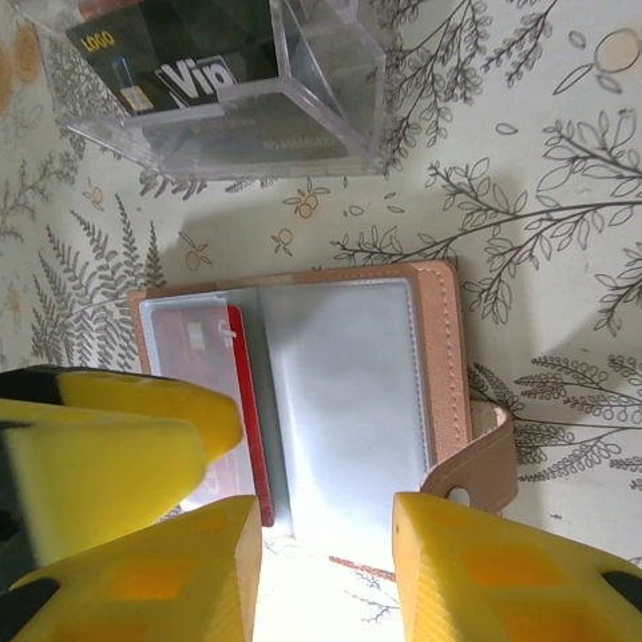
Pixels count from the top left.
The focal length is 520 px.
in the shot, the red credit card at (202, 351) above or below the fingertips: above
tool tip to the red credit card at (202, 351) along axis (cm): 10.8
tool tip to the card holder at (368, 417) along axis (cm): 6.3
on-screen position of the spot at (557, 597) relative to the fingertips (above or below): below
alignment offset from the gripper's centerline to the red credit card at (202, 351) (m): 0.046 left; 0.024 down
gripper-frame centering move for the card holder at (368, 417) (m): 0.014 right; 0.023 down
